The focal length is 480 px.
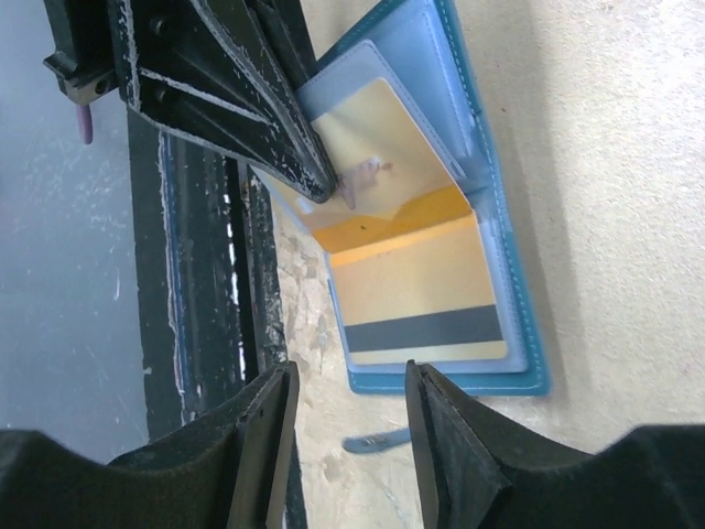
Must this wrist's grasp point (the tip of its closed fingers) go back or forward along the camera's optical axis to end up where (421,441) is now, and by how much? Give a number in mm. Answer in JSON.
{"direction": "back", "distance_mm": 27}

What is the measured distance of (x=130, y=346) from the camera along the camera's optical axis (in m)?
0.368

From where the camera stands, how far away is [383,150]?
0.553 feet

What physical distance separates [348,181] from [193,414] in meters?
0.212

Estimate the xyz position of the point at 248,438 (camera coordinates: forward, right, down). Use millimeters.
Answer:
(85, -19, 31)

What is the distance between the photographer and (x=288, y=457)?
0.427ft

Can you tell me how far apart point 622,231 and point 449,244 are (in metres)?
0.059

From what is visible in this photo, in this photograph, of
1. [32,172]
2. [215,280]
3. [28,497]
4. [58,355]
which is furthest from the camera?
[32,172]

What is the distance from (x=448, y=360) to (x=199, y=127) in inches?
5.26

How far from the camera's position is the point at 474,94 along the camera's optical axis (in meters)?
0.164

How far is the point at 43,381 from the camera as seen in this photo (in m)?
0.482

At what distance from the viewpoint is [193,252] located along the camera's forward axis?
1.049ft

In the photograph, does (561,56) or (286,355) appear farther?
(286,355)

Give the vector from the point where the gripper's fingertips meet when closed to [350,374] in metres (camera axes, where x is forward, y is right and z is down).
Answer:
(0.083, 0.000, 0.015)

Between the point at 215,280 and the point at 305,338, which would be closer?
the point at 305,338

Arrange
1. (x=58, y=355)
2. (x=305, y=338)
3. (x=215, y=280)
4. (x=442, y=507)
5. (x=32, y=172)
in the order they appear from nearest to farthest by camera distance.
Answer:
1. (x=442, y=507)
2. (x=305, y=338)
3. (x=215, y=280)
4. (x=58, y=355)
5. (x=32, y=172)

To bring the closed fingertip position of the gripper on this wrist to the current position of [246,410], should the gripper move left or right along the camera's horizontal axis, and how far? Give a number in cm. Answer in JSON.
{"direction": "left", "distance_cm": 2.1}

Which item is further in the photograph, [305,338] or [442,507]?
[305,338]

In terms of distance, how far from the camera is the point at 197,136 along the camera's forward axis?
0.612ft

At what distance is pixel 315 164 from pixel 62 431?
42.5cm

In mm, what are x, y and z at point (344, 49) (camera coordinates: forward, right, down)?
(183, -3, -82)

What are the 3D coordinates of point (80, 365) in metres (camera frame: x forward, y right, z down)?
(0.424, -0.242, 0.090)

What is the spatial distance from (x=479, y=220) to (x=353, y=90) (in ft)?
0.202

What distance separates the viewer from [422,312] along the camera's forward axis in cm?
19.2

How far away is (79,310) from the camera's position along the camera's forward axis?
16.84 inches

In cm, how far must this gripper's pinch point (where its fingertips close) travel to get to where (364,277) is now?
7.3

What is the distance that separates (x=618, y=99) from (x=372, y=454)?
18.3 centimetres
